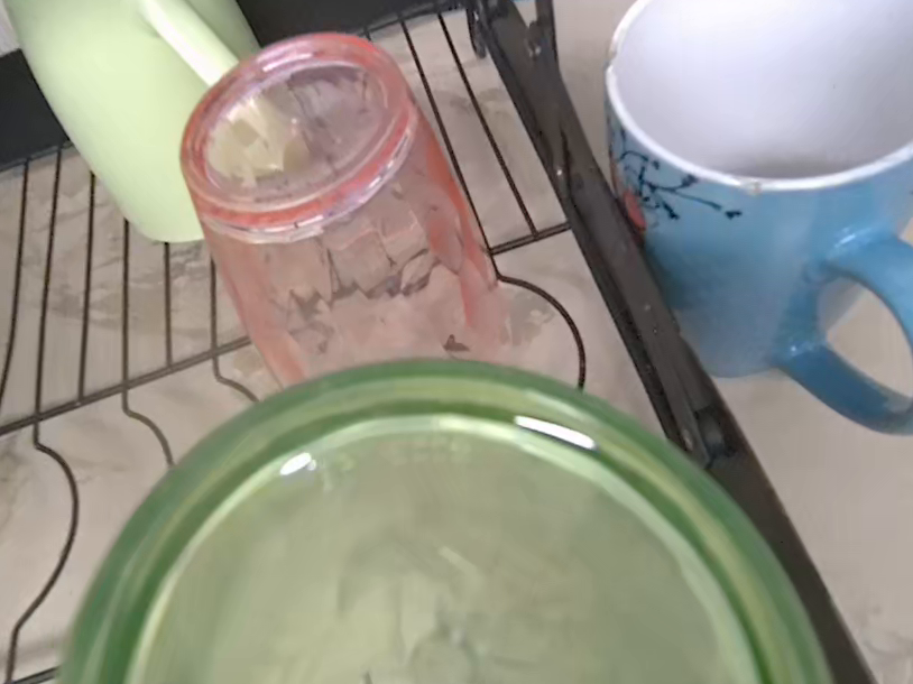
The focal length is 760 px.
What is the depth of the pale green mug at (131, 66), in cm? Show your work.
Physical size ≈ 7.3 cm
Edges: (54, 111), (236, 7)
Apparent size = √((236 - 54)² + (111 - 7)²) = 210 px
Depth = focal length · physical size / apparent size = 760 · 7.3 / 210 = 26.4 cm
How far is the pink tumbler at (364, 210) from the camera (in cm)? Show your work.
Physical size ≈ 6.8 cm
Edges: (220, 275), (452, 172)
Apparent size = √((452 - 220)² + (275 - 172)²) = 254 px
Depth = focal length · physical size / apparent size = 760 · 6.8 / 254 = 20.3 cm
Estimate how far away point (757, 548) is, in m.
0.076
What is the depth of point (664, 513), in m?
0.078
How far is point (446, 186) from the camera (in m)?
0.215
